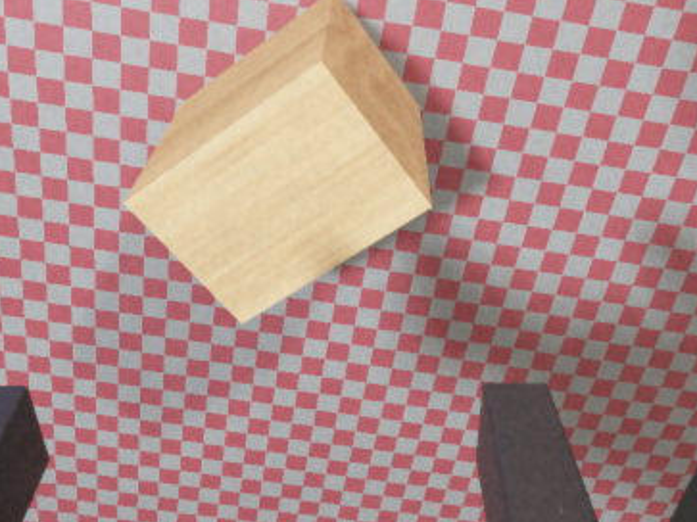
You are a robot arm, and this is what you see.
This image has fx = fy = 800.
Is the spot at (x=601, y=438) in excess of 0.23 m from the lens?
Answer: yes
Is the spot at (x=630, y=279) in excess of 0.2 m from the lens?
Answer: yes
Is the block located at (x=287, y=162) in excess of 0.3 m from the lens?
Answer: no
